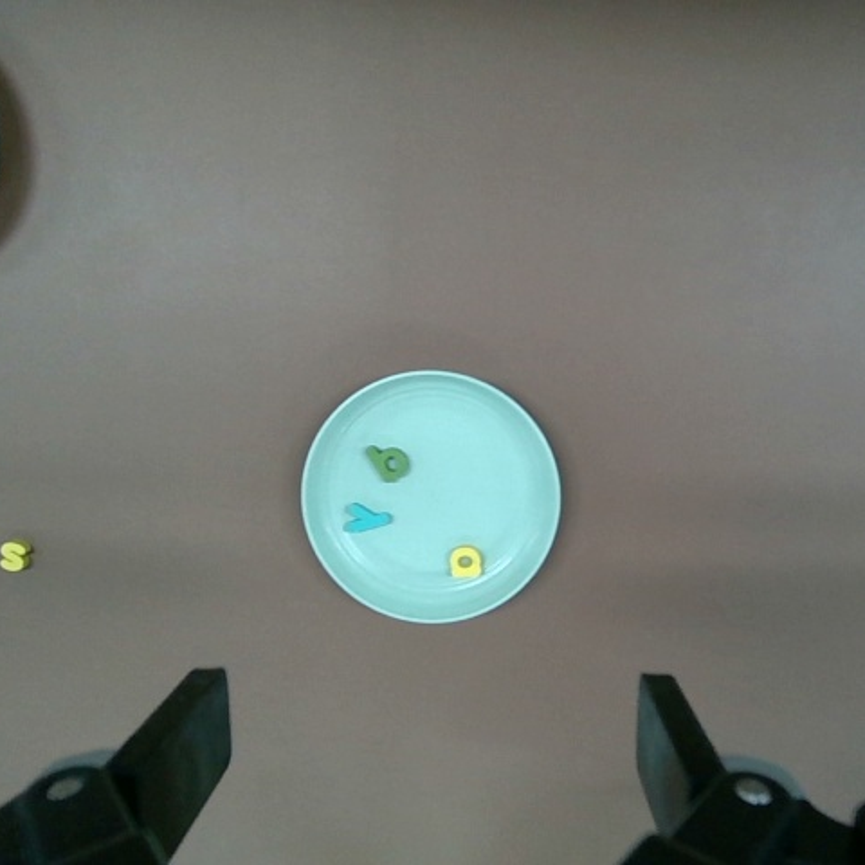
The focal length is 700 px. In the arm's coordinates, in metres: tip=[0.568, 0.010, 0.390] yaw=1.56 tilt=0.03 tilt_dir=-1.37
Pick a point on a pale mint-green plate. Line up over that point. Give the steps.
Pale mint-green plate: pixel (478, 487)
Going straight down, the gripper lands at: (481, 451)
Gap right in the image ≈ -0.004 m
Gap up in the image ≈ -0.029 m
Image right, in the arm's axes = (cos(yaw), sin(yaw)) = (cos(1.56), sin(1.56)) = (0.011, 1.000)
Image up, in the arm's axes = (-sin(yaw), cos(yaw)) = (-1.000, 0.011)
Move = gap right · image right + gap up · image up = -0.004 · (0.011, 1.000) + (-0.029) · (-1.000, 0.011) = (0.029, -0.004) m
New position = tip + move = (0.568, 0.010) + (0.029, -0.004) = (0.597, 0.006) m
Distance to move = √(0.029² + (-0.004)²) = 0.029 m
Lined up before the move (within 0.02 m)? 0.029 ≥ 0.02, so no
